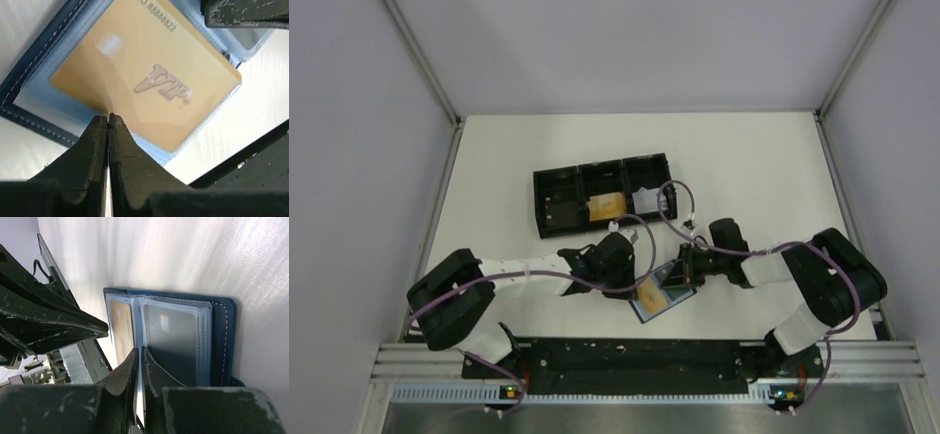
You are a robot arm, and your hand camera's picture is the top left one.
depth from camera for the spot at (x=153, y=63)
139 millimetres
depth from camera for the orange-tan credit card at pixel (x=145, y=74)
140 millimetres
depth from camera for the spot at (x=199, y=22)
154 millimetres
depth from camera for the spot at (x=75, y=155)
97 millimetres
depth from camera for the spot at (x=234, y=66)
185 millimetres
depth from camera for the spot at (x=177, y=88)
152 millimetres
